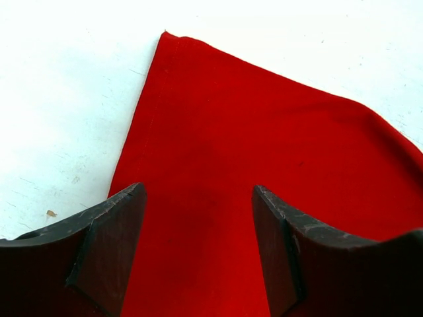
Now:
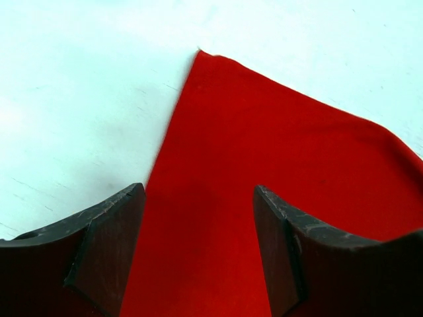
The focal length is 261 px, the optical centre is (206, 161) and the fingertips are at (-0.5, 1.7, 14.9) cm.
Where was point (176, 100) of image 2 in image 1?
[141, 86]
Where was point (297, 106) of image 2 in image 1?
[271, 87]
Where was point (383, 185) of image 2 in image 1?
[365, 165]
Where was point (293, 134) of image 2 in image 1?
[268, 116]
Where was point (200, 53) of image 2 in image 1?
[165, 35]
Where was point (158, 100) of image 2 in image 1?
[123, 86]
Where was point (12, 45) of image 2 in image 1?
out of view
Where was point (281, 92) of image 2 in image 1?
[254, 73]
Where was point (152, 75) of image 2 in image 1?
[115, 60]
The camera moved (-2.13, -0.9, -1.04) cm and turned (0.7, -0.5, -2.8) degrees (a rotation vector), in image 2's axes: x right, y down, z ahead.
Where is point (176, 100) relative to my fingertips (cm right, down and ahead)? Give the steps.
Match in image 1: (141, 86)
Lens distortion: small
Without the rotation = (141, 86) rotated by (-0.7, 0.5, 2.8) degrees = (147, 87)
Parallax in x = 147 − 176 = -29 px
Pixels from centre = 147 − 206 = -59 px
Depth = (focal length × move right − pixels from centre × move ahead) ÷ parallax = (261 × (-2.13) − (-59) × (-1.04)) ÷ (-29) = (-555.93 − 61.36) ÷ (-29) = -617.29 ÷ (-29) = 21.3 cm
Right of the camera = (x − centre x) × depth ÷ focal length = (176 − 206) × 21.3 ÷ 261 = -2.4 cm
Down from the camera = (y − centre y) × depth ÷ focal length = (100 − 161) × 21.3 ÷ 261 = -5.0 cm
From the fingertips = (right, down, depth) − fingertips = (-2.4, -5.0, 21.3) − (-0.5, 1.7, 14.9) = (-1.9, -6.7, 6.4) cm
Is that point where the fingertips would close? no
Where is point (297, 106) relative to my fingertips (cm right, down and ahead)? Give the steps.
Match in image 1: (271, 87)
Lens distortion: small
Without the rotation = (271, 87) rotated by (-0.7, 0.5, 2.8) degrees = (277, 94)
Parallax in x = 277 − 297 = -20 px
Pixels from centre = 277 − 206 = 71 px
Depth = (focal length × move right − pixels from centre × move ahead) ÷ parallax = (261 × (-2.13) − 71 × (-1.04)) ÷ (-20) = (-555.93 − (-73.84)) ÷ (-20) = -482.09 ÷ (-20) = 24.1 cm
Right of the camera = (x − centre x) × depth ÷ focal length = (297 − 206) × 24.1 ÷ 261 = 8.4 cm
Down from the camera = (y − centre y) × depth ÷ focal length = (106 − 161) × 24.1 ÷ 261 = -5.1 cm
From the fingertips = (right, down, depth) − fingertips = (8.4, -5.1, 24.1) − (-0.5, 1.7, 14.9) = (8.9, -6.8, 9.2) cm
Is that point where the fingertips would close? no
